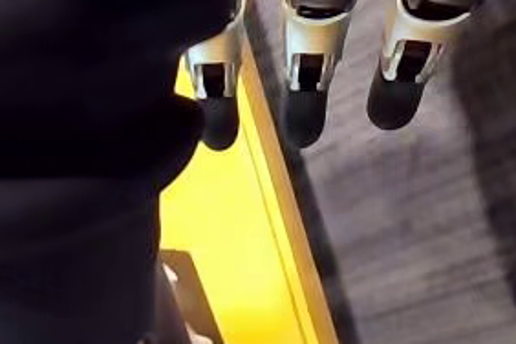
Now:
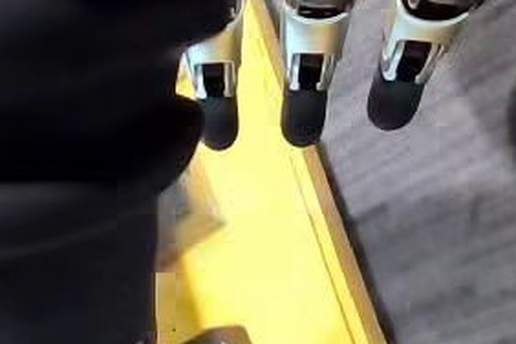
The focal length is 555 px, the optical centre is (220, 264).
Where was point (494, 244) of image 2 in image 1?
[431, 182]
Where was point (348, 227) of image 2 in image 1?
[295, 164]
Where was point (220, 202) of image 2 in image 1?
hidden
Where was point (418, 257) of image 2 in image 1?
[361, 194]
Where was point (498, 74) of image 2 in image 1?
hidden
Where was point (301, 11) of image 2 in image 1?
on the gripper
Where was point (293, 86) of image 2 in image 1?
on the gripper
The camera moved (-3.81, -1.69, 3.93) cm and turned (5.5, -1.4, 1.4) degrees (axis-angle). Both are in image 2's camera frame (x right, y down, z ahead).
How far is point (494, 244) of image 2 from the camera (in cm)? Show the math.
Same point in image 1: (431, 182)
Lens distortion: small
Without the rotation = (431, 182) rotated by (-5.5, 1.4, -1.4) degrees = (443, 230)
Shift in x = 443 - 494 = -51 px
Pixels from centre = 443 - 220 = 223 px
Depth = (focal length * move right - pixels from centre * move ahead) / shift = (555 * (-3.81) - 223 * 3.93) / (-51) = (-2114.55 - 876.39) / (-51) = -2990.94 / (-51) = 58.6 cm
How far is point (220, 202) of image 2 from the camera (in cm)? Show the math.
Same point in image 1: hidden, so can't triangulate
Estimated depth ~ 50.4 cm
